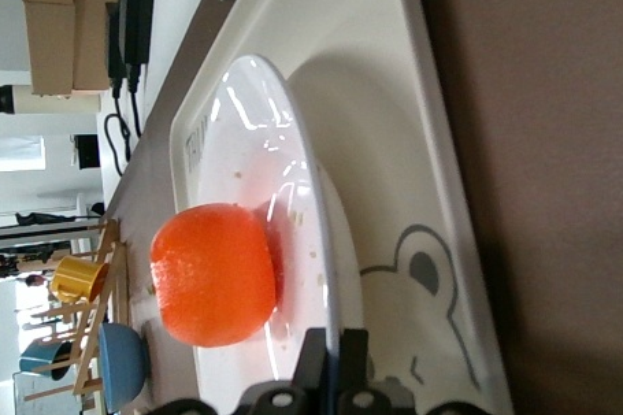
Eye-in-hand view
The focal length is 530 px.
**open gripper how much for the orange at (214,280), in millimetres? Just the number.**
55

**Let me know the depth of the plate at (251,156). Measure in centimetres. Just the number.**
26.1

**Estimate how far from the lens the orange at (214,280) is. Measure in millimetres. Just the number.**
247

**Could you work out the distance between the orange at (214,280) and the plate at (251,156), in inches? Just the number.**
2.4

